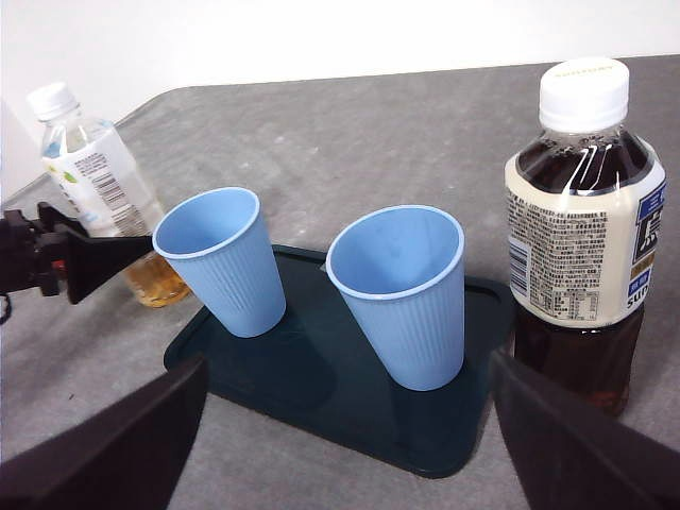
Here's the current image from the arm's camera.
Prompt: Panning which way, right or left, would be sensible if you want the dark bottle at (587,185) centred in the shot?
Response: right

Prompt: Which appears later when sweeping across the photo from right to left, the blue cup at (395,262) or the dark bottle at (587,185)?
Response: the blue cup

Prompt: If the dark bottle at (587,185) were perfectly sharp in this shot, would any blur on the blue cup come from it being behind the focus or in front of the focus?
Response: behind the focus

Prompt: A robot must accept the correct claim about distance to the camera. Which does it accept: the dark bottle at (587,185) is nearer or the blue cup is nearer?
Response: the dark bottle is nearer

